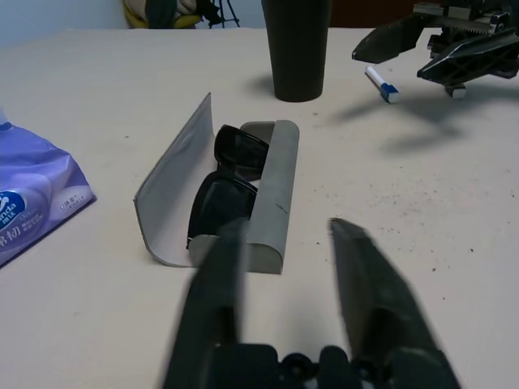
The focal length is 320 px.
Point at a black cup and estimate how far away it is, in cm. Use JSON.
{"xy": [298, 23], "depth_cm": 31.9}
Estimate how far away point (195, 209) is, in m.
0.207
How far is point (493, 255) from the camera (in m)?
0.180
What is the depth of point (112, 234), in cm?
22.8
